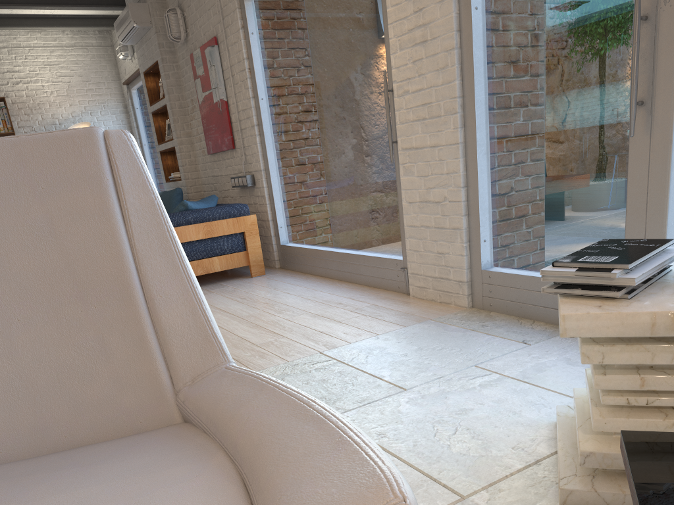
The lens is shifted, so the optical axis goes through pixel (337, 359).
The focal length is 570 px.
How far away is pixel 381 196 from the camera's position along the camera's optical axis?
3844 millimetres

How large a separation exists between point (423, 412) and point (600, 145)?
1.41 meters

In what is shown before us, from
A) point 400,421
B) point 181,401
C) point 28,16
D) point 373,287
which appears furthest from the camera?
point 28,16

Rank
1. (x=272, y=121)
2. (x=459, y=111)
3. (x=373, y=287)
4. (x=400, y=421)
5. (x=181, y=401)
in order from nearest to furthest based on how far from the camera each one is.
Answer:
(x=181, y=401)
(x=400, y=421)
(x=459, y=111)
(x=373, y=287)
(x=272, y=121)

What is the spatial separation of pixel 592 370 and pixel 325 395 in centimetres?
112

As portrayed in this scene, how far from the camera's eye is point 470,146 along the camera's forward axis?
9.73ft

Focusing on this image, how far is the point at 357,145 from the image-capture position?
3.92m

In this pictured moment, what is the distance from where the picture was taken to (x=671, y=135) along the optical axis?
83.0 inches

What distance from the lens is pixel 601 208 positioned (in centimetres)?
250

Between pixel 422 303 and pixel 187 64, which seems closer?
pixel 422 303

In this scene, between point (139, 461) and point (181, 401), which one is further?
point (181, 401)

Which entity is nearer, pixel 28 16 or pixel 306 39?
pixel 306 39

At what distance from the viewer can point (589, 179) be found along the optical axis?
2508mm

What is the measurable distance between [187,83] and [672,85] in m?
5.27

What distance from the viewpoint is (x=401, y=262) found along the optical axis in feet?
12.3

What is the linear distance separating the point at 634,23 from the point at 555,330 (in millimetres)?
1257

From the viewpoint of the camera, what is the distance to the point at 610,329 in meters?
1.24

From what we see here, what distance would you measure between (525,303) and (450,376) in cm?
86

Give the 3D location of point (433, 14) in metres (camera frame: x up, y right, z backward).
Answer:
(1.74, 0.49, -2.89)

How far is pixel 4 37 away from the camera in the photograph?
24.9ft

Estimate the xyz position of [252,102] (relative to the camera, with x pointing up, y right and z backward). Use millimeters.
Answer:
(2208, -726, -4924)

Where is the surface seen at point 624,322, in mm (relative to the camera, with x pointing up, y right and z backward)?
(78, 613, -1222)

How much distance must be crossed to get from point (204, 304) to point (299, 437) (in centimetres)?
46
